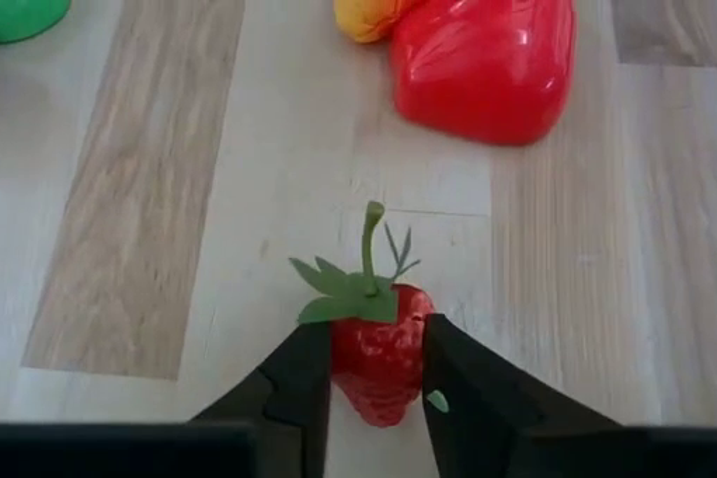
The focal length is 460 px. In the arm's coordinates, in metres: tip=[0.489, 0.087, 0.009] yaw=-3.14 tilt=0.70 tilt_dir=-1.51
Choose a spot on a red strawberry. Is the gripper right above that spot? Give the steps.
Red strawberry: at (378, 356)
Spot straight below the gripper: (377, 330)
Gap right in the picture ≈ -0.001 m
Gap up in the picture ≈ -0.007 m
Picture right, in the arm's axes = (cos(yaw), sin(yaw)) = (cos(-3.14), sin(-3.14)) = (-1.000, -0.002)
Picture up, in the arm's axes = (-sin(yaw), cos(yaw)) = (0.002, -1.000)
Move = gap right × picture right + gap up × picture up = -0.001 × (-1.000, -0.002) + (-0.007) × (0.002, -1.000) = (0.001, 0.007) m
Target = tip + move = (0.489, 0.087) + (0.001, 0.007) = (0.490, 0.094) m
Distance to move = √(0.001² + 0.007²) = 0.007 m
Lined up (within 0.02 m)? 0.007 < 0.02, so yes
